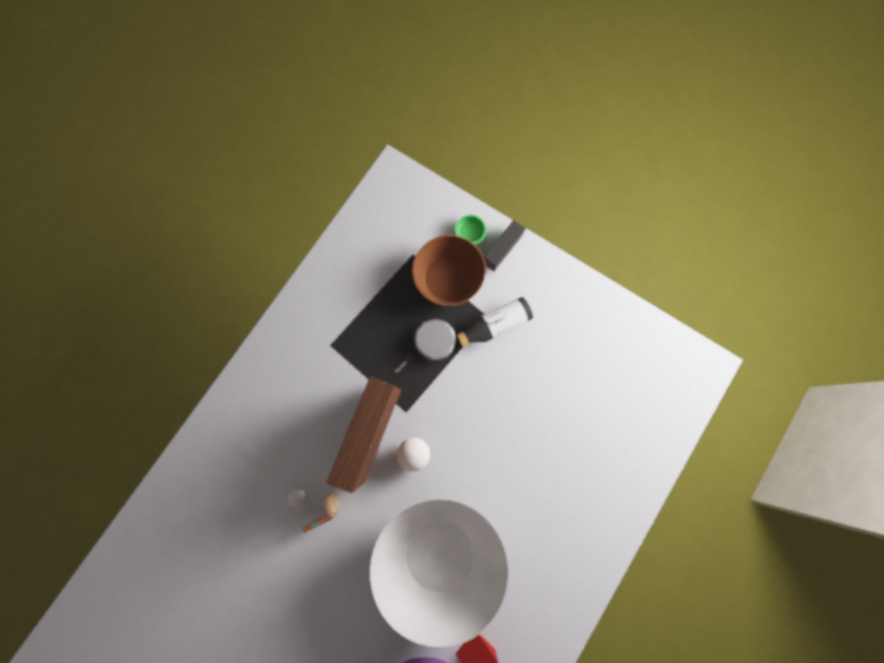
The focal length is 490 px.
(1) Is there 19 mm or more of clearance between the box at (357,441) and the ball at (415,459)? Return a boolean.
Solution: true
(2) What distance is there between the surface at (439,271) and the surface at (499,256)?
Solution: 136 mm
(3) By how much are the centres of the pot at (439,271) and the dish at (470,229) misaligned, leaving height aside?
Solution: 115 mm
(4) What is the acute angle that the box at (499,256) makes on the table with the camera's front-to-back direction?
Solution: 39 degrees
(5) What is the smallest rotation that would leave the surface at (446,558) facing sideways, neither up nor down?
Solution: 90 degrees
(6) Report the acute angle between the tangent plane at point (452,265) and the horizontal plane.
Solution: 0 degrees
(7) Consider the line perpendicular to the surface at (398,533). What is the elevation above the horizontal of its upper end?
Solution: 36 degrees
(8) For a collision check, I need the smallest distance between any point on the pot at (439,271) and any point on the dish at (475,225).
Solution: 16 mm
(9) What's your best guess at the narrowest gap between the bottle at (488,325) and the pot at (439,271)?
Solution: 44 mm
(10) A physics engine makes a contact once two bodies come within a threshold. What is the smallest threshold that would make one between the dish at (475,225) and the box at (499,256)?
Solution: 28 mm
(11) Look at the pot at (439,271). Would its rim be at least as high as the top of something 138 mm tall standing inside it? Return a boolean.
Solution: false
